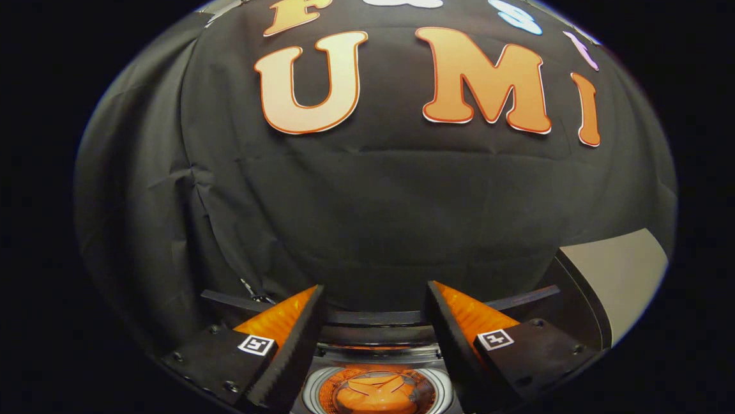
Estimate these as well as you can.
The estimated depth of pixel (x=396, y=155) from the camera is 18.4 inches.
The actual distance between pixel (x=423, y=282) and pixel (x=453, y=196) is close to 14.4 inches.
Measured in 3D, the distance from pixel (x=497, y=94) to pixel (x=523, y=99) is 3.4 inches.
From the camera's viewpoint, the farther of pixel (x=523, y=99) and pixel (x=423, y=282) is pixel (x=423, y=282).
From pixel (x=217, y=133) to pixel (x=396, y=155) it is 22.3 inches.
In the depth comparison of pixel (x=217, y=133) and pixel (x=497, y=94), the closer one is pixel (x=497, y=94).
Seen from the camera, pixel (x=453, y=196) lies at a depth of 19.4 inches.
